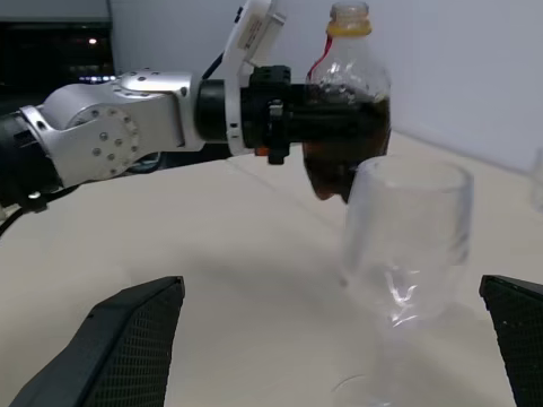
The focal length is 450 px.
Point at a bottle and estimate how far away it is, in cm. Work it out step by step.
Pixel: (347, 75)
Edge pixels: (312, 100), (389, 104)
Size in pixels = √((389 - 312)² + (104 - 100)²) = 77 px
True size ≈ 5.6 cm
Distance from the camera = focal length × true size / size in pixels = 450 × 5.6 / 77 = 32.7 cm
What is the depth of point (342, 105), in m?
0.312
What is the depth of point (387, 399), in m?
0.315
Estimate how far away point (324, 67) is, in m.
0.320
